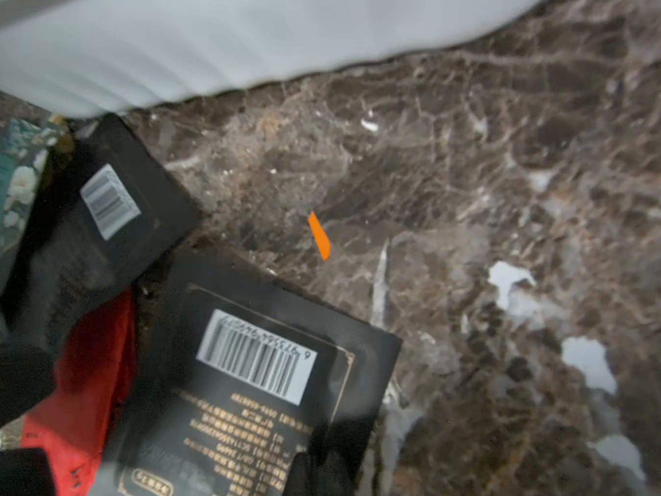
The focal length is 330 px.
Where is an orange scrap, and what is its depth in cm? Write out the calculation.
Location: (319, 236)
Endpoints: (310, 213), (329, 257)
Span in the image = √((329 - 310)² + (257 - 213)²) = 48 px
True span ≈ 1.5 cm
Depth = focal length × true span / span in the image = 330 × 1.5 / 48 = 10.3 cm
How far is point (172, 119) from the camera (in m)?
0.135
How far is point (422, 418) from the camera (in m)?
0.090
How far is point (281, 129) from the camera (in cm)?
11.5
